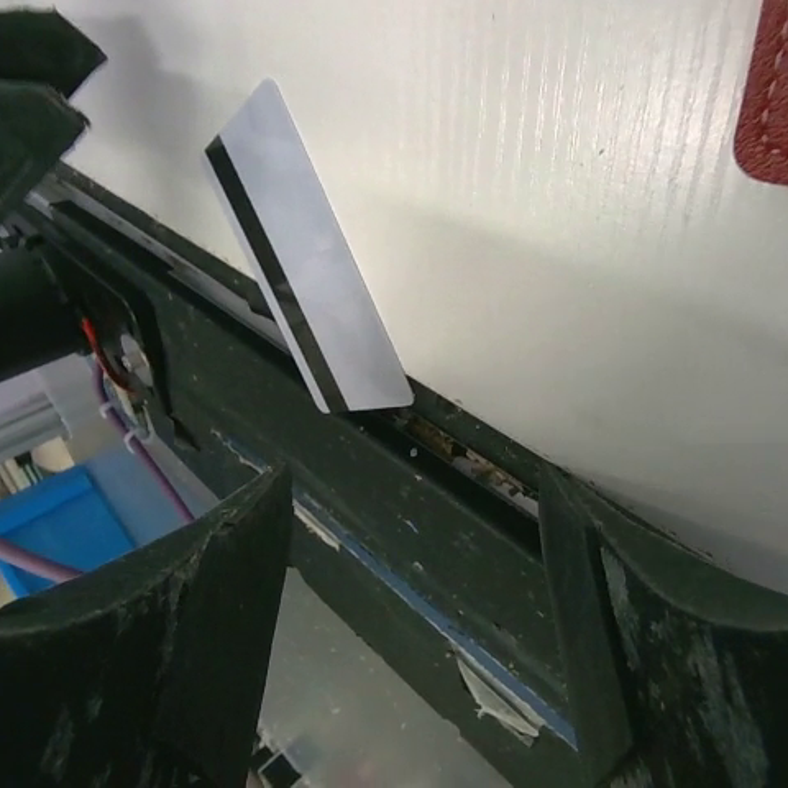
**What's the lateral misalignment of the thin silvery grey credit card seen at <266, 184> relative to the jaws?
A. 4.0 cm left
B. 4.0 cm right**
A. 4.0 cm left

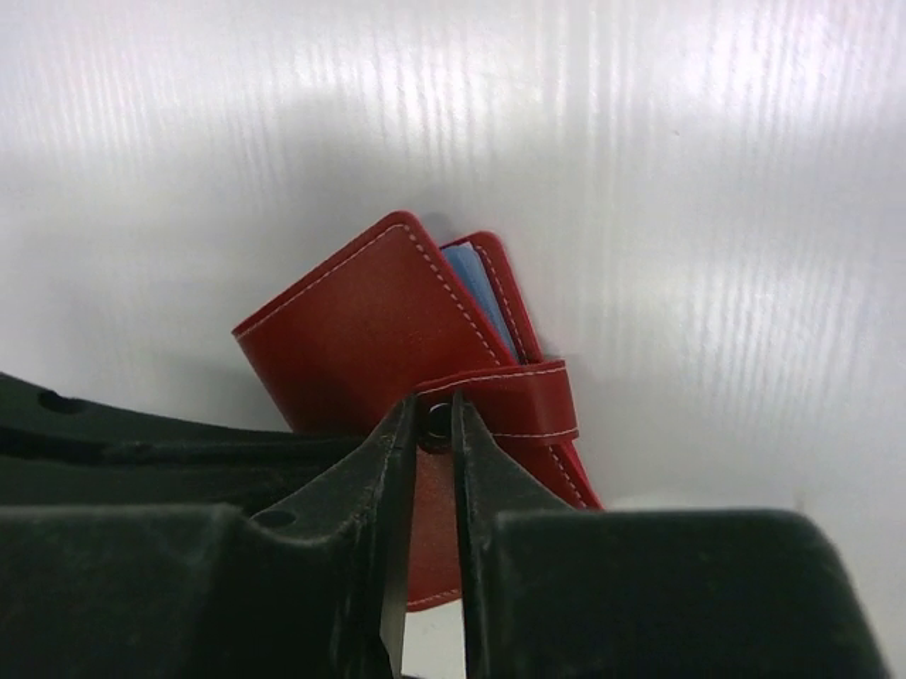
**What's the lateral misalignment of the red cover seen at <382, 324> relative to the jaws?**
1.3 cm left.

